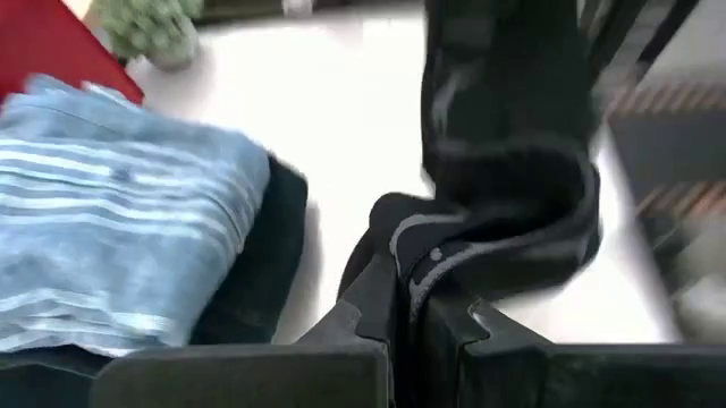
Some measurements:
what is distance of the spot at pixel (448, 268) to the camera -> About 9.0 cm.
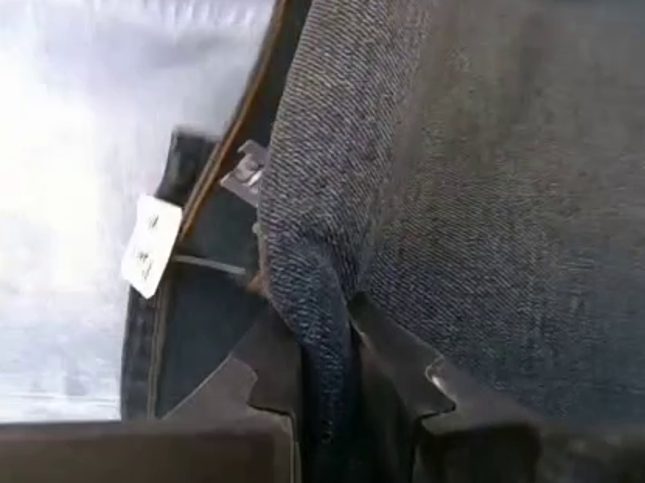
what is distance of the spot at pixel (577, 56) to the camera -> About 19.6 cm.
